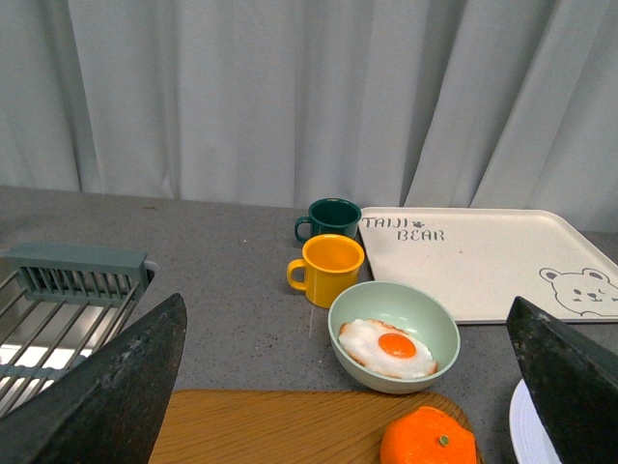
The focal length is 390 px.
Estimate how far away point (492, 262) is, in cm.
58.8
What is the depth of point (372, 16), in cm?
51.7
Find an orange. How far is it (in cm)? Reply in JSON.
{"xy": [430, 438], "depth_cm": 28.5}
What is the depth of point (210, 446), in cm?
32.3
